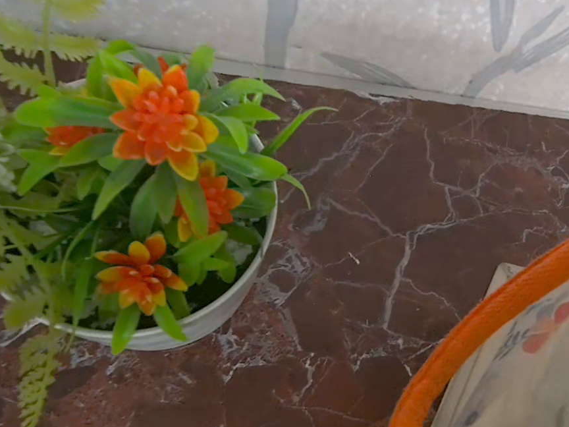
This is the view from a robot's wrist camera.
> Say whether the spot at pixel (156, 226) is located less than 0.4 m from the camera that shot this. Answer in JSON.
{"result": true}
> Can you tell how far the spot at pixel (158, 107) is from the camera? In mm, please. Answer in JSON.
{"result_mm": 147}
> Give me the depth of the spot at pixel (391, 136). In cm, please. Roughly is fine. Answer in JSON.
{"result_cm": 40}
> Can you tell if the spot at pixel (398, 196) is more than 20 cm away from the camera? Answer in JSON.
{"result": true}
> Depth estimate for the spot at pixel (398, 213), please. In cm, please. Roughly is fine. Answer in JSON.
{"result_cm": 37}
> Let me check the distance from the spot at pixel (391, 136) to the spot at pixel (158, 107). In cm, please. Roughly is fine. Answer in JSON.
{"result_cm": 29}
